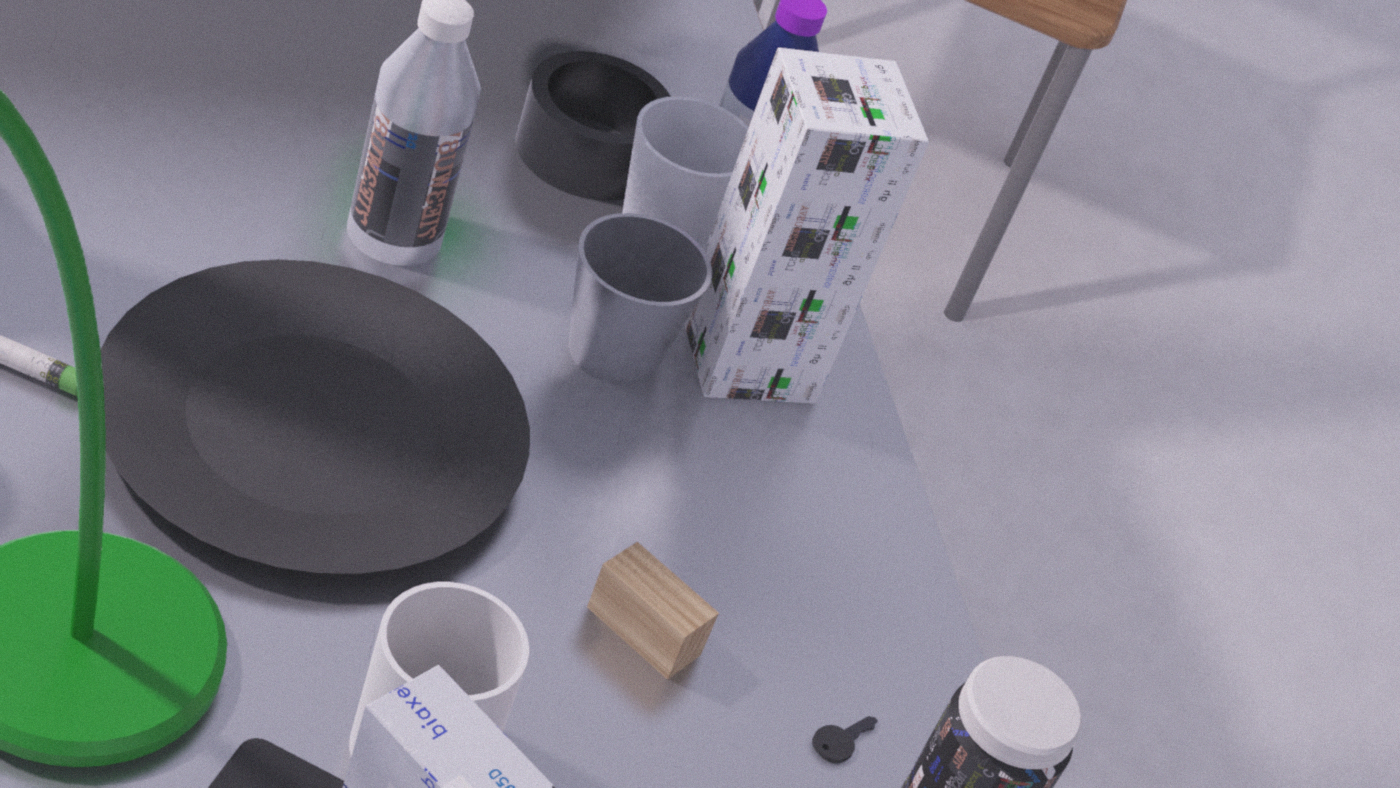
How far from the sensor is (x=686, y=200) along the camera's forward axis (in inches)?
53.89

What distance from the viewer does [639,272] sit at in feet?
4.445

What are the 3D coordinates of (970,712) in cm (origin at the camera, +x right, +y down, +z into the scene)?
(12.5, 14.8, 102.9)

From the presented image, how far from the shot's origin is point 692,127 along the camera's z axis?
141.7 centimetres

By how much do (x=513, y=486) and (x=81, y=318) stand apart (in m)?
0.356

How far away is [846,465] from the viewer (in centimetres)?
134.3

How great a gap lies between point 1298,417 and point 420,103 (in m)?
1.873

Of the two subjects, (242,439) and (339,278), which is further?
(339,278)

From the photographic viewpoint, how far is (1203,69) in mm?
3461

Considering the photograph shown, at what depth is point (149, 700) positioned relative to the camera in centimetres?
106.2

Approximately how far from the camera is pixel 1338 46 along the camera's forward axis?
363.4cm

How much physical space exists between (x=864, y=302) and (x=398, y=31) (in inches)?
53.18

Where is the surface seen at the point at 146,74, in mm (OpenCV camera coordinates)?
(-356, -205, 1426)

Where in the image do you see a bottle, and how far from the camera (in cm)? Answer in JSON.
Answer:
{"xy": [416, 139], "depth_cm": 129.5}

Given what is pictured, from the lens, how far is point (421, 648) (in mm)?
1101

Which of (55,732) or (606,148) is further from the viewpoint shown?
(606,148)

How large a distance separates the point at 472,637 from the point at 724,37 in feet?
2.229

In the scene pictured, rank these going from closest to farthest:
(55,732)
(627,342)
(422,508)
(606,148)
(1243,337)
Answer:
(55,732)
(422,508)
(627,342)
(606,148)
(1243,337)
